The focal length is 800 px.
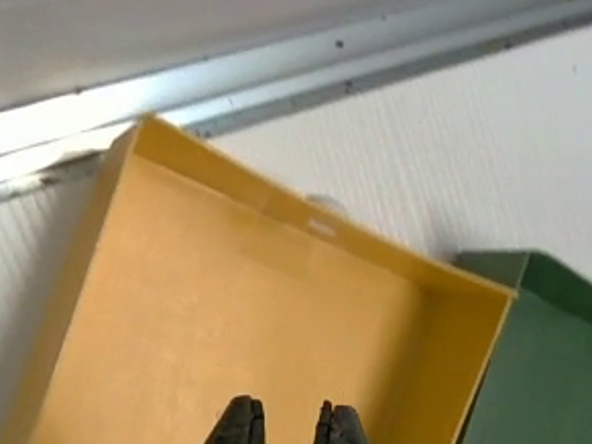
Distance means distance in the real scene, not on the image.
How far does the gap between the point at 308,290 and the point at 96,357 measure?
104 millimetres

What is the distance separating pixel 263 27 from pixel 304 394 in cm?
17.1

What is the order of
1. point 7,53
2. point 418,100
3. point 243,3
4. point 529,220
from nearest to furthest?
point 7,53
point 243,3
point 418,100
point 529,220

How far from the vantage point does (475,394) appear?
0.35 metres

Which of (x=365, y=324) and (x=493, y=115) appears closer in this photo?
(x=365, y=324)

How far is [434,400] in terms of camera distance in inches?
14.73

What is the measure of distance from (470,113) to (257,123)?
12.0 cm

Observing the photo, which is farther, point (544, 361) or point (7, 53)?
point (544, 361)

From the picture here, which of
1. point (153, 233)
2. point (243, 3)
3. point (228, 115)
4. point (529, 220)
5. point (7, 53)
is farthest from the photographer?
point (529, 220)

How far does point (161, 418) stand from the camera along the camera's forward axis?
0.35m

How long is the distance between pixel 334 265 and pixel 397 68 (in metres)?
0.11

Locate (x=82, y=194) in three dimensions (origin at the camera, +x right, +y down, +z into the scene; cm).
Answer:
(-8.9, -1.1, 34.2)

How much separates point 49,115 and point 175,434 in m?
0.15

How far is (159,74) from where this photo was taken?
1.221ft

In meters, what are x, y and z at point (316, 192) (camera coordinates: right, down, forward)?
(0.010, -0.013, 0.387)

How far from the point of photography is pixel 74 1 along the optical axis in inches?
9.70

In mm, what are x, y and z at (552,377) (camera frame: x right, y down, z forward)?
(148, 90, 448)

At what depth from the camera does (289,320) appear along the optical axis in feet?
1.24

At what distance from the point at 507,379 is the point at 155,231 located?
0.21 m

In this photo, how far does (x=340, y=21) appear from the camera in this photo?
410 millimetres

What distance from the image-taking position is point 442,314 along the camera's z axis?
0.40m

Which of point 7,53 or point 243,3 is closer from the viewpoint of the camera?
point 7,53

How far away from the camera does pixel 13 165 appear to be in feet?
1.13
